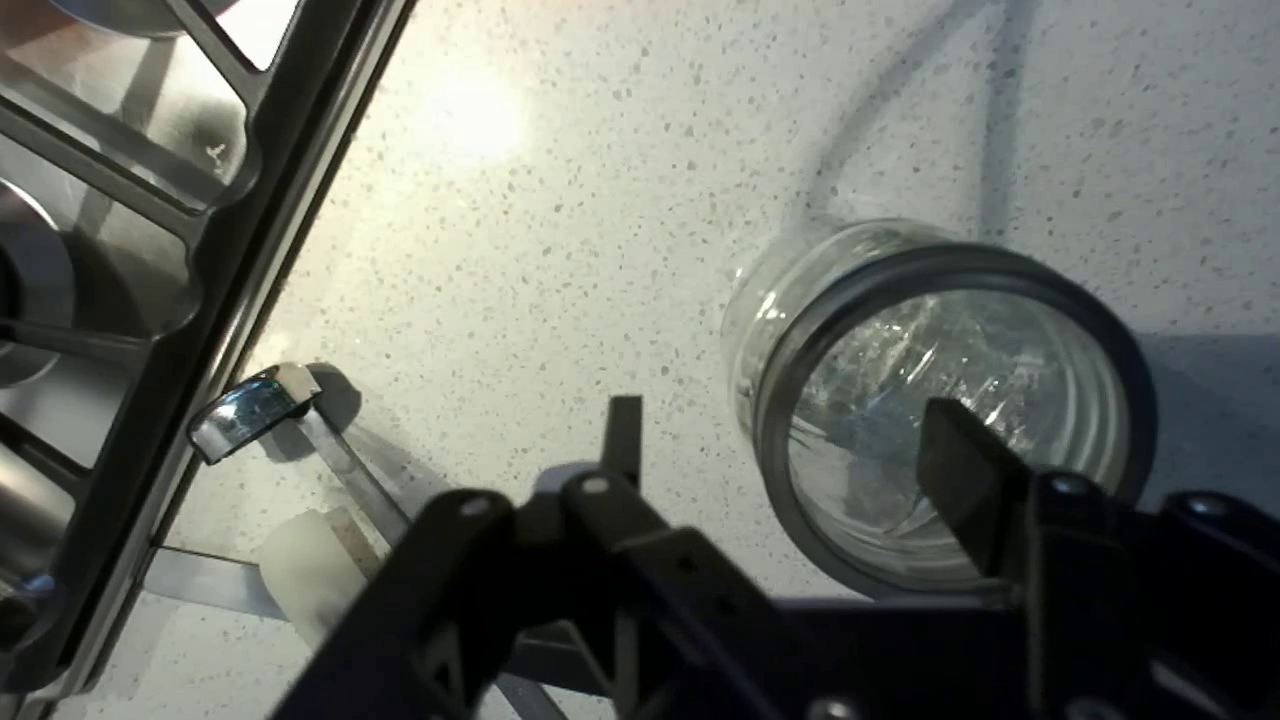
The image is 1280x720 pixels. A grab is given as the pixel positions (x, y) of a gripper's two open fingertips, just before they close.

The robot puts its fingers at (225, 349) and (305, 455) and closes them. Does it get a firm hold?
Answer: Yes

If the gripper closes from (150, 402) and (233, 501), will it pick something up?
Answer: No

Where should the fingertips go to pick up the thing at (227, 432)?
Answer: [[236, 363], [297, 440]]

